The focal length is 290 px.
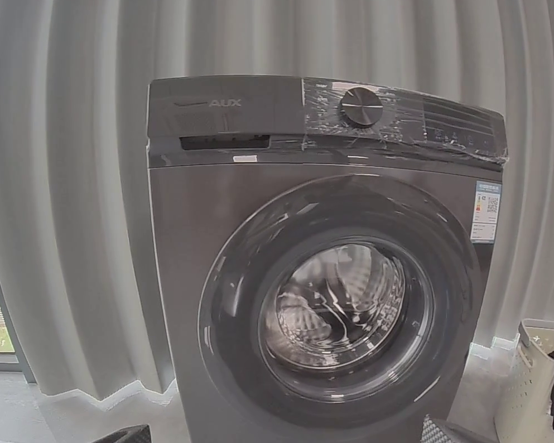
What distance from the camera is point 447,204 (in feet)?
1.455

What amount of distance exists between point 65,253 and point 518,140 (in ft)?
5.333

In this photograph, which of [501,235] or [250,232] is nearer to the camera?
[250,232]

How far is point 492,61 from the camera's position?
0.878 meters

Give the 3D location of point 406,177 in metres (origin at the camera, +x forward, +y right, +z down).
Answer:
(0.426, 0.196, -0.073)

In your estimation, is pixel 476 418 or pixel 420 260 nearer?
pixel 420 260

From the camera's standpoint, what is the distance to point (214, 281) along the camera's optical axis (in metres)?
0.383

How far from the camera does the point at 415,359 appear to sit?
448 millimetres

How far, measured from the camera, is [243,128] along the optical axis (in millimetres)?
386

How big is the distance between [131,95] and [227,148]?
0.531 m

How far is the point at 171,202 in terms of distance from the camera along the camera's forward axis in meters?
0.399

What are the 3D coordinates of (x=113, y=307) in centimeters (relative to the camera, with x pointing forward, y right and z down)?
(81.6, -52.1, 25.3)

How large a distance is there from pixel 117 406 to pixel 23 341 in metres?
0.399

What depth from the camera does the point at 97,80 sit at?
2.360ft

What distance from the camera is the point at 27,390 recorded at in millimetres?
784

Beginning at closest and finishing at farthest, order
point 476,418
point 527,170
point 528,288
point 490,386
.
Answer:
1. point 476,418
2. point 490,386
3. point 527,170
4. point 528,288

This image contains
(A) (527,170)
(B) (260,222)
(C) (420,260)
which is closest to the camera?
(B) (260,222)

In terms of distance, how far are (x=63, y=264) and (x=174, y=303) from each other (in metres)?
0.542

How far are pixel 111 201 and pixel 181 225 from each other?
48.2cm

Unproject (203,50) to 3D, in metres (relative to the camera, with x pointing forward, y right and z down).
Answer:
(0.755, -0.199, -0.478)

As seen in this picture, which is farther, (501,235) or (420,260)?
(501,235)

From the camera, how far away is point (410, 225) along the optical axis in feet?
1.348

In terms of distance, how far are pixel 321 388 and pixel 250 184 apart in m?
0.380
